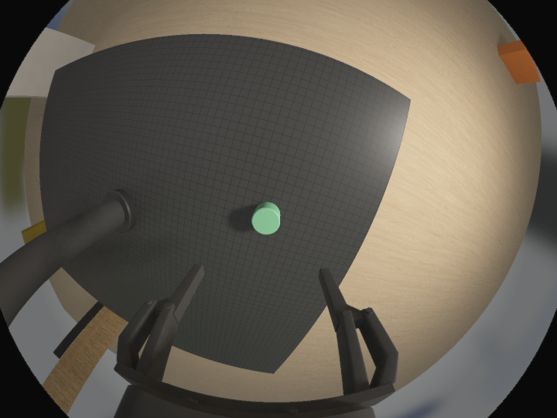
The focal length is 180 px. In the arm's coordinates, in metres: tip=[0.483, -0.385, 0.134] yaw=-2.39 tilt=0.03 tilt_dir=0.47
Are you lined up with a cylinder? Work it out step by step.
Cylinder: at (266, 218)
Going straight down, the gripper lands at: (268, 221)
Offset right in the picture ~ -0.002 m
Offset up in the picture ~ 0.003 m
Picture right, in the arm's axes = (cos(yaw), sin(yaw)) = (cos(-2.39), sin(-2.39)) = (-0.731, -0.683)
Picture up, in the arm's axes = (-sin(yaw), cos(yaw)) = (0.683, -0.731)
Move = offset right * picture right + offset up * picture up = -0.002 * (-0.731, -0.683) + 0.003 * (0.683, -0.731) = (0.004, -0.001) m
Target = tip + move = (0.483, -0.385) + (0.004, -0.001) = (0.487, -0.386) m
Distance to move = sqrt(0.004**2 + (-0.001)**2) = 0.004 m
Lined up (within 0.02 m)? 0.004 < 0.02, so yes
